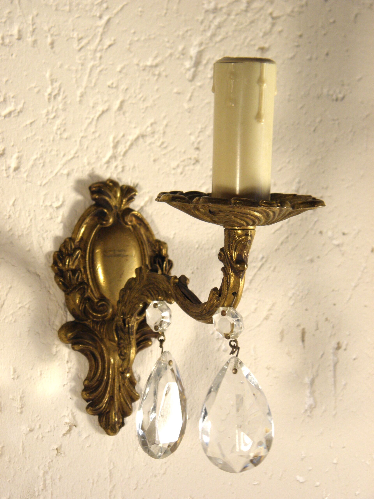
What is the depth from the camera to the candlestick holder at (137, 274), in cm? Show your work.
Opposite edges: (323, 202), (104, 431)
Actual size across the line of sight ≈ 13.8 cm
Size in the image = √((323 − 104)² + (431 − 202)²) = 317 px
Focal length ≈ 1280 px
Distance from the camera = focal length × actual size ÷ size in the image = 1280 × 13.8 ÷ 317 = 55.7 cm
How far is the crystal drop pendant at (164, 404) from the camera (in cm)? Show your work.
Opposite edges: (164, 350), (163, 458)
Actual size across the line of sight ≈ 4.9 cm
Size in the image = √((164 − 163)² + (458 − 350)²) = 108 px
Distance from the camera = focal length × actual size ÷ size in the image = 1280 × 4.9 ÷ 108 = 58.1 cm
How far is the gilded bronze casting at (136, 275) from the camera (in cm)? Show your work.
Opposite edges: (320, 200), (103, 429)
Actual size across the line of sight ≈ 13.8 cm
Size in the image = √((320 − 103)² + (429 − 200)²) = 315 px
Distance from the camera = focal length × actual size ÷ size in the image = 1280 × 13.8 ÷ 315 = 56.1 cm
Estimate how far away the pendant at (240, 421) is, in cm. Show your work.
Opposite edges: (229, 358), (256, 466)
Actual size across the line of sight ≈ 4.7 cm
Size in the image = √((256 − 229)² + (466 − 358)²) = 111 px
Distance from the camera = focal length × actual size ÷ size in the image = 1280 × 4.7 ÷ 111 = 54.2 cm
